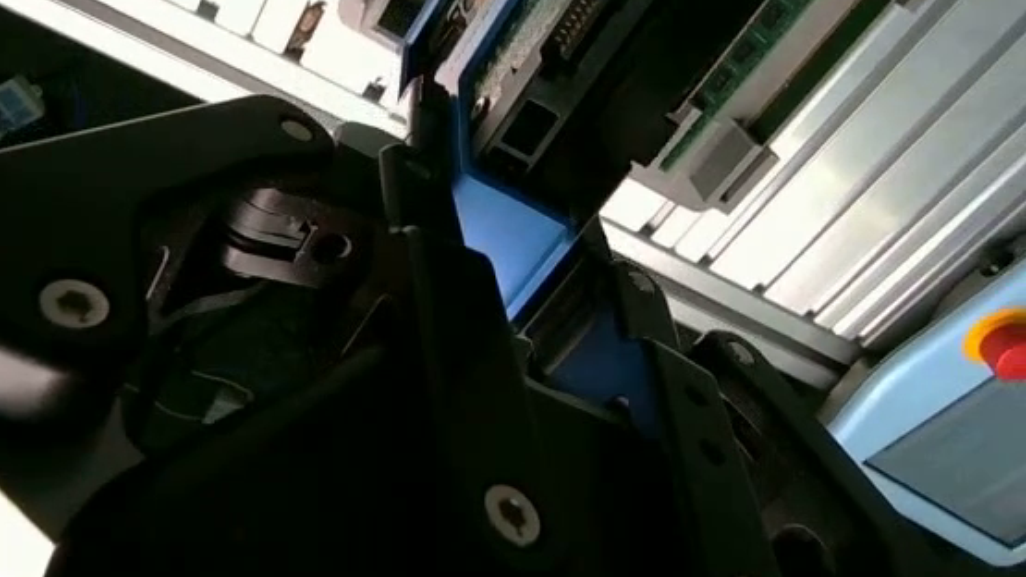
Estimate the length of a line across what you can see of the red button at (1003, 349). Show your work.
Physical size ≈ 2.6 cm
Endpoints: (1003, 326), (1003, 378)
Apparent size = 378 − 326 = 52 px
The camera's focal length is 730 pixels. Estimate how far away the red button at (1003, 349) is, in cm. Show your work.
Depth = focal length × physical size ÷ apparent size = 730 × 2.6 ÷ 52 = 36.5 cm
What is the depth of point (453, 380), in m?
0.077
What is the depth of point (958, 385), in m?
0.396
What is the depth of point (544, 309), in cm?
13.3
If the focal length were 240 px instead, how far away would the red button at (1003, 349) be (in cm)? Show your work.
Depth = focal length × physical size ÷ apparent size = 240 × 2.6 ÷ 52 = 12.0 cm
